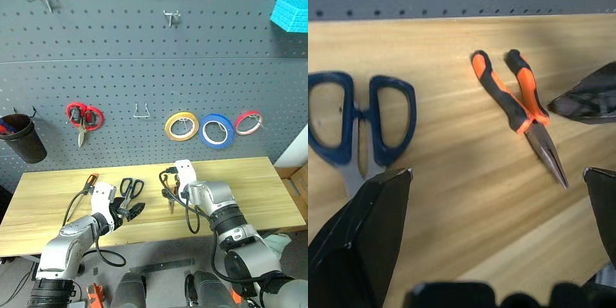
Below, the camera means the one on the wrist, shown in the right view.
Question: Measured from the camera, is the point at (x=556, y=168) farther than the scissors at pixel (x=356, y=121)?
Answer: Yep

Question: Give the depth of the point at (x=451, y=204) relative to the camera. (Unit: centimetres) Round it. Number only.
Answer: 19

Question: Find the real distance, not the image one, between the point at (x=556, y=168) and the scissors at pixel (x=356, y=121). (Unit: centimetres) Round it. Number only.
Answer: 17

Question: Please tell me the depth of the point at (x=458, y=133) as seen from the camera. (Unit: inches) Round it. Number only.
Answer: 9

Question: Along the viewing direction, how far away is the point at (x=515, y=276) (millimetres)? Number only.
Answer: 184

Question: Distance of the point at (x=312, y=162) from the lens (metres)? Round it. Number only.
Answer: 0.17

